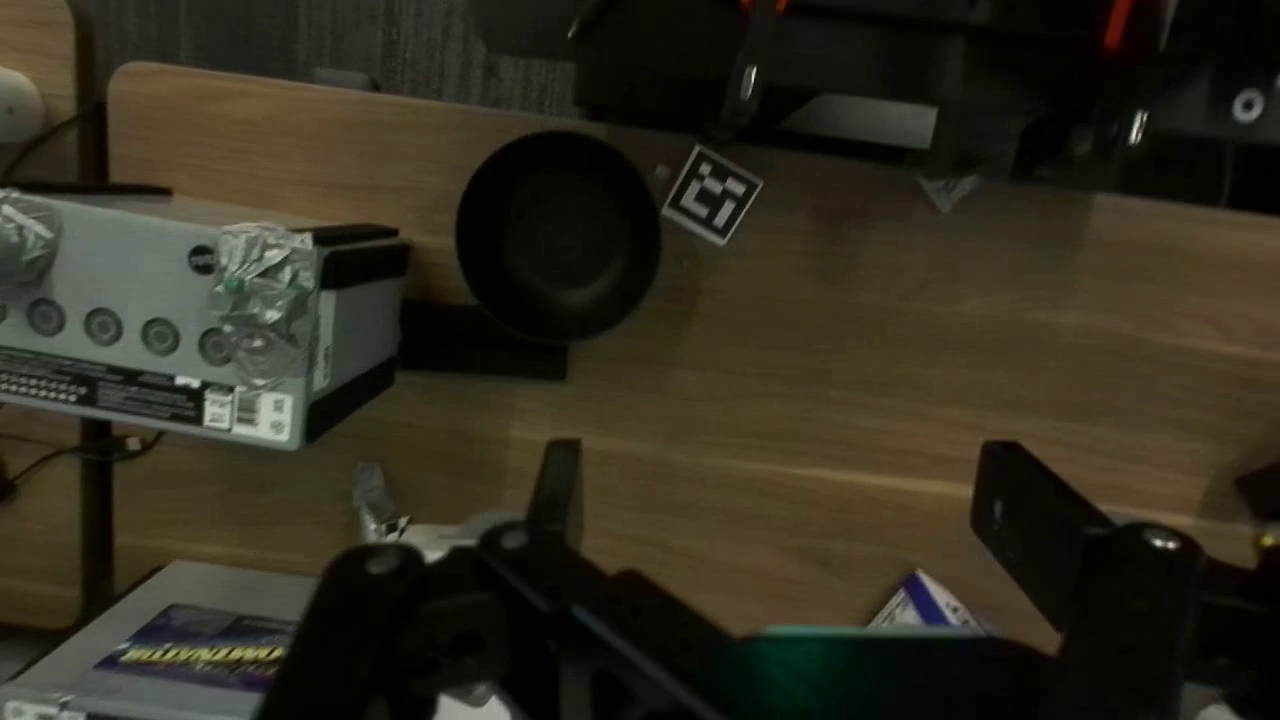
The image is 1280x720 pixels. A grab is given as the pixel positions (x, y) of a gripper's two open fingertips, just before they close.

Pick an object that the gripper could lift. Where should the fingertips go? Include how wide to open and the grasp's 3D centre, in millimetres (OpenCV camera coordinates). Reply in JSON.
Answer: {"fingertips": [[525, 127], [551, 205]], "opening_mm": 68, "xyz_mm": [-90, -170, 630]}

